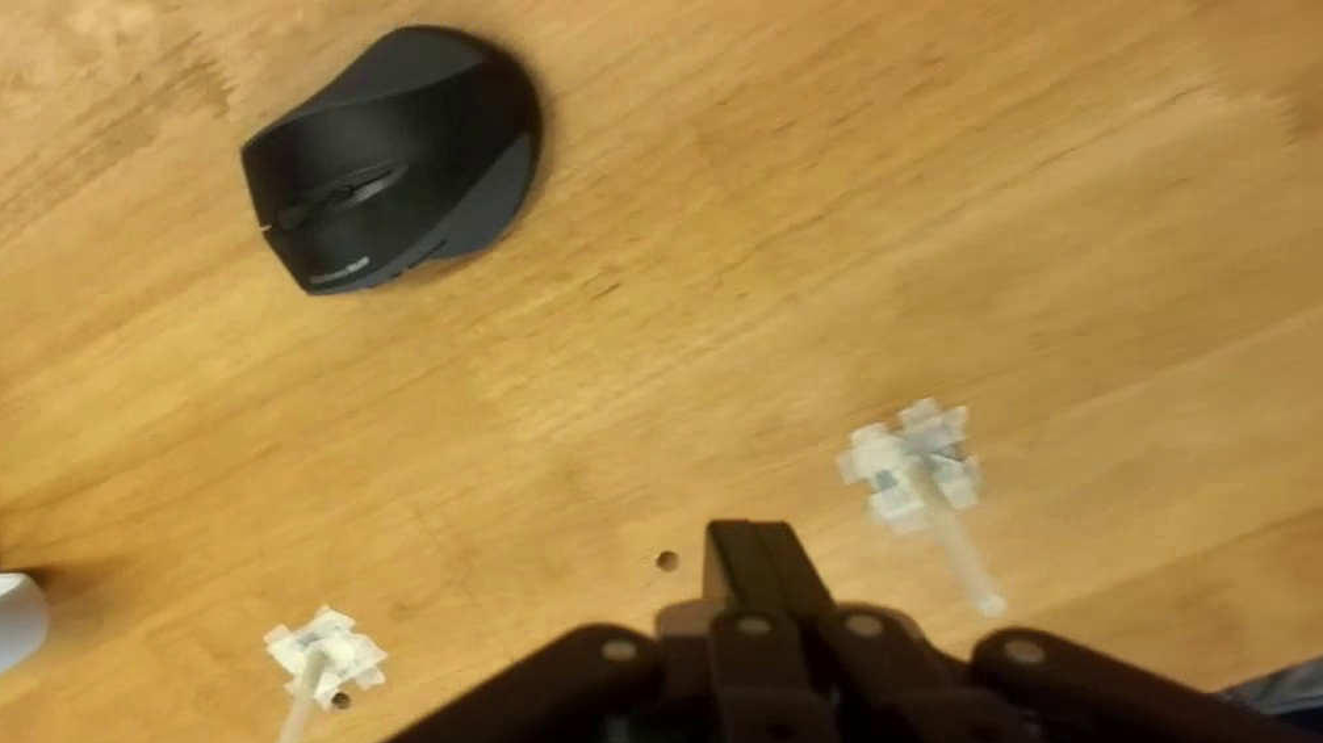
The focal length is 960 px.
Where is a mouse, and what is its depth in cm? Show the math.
Pixel: (402, 150)
Edges: (281, 262), (527, 70)
Span in the image = sqrt((527 - 281)^2 + (262 - 70)^2) = 312 px
Real span ≈ 10.4 cm
Distance = focal length * real span / span in the image = 960 * 10.4 / 312 = 32.0 cm
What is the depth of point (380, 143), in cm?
29.8
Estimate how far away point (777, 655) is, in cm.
12.0
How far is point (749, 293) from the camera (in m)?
0.34
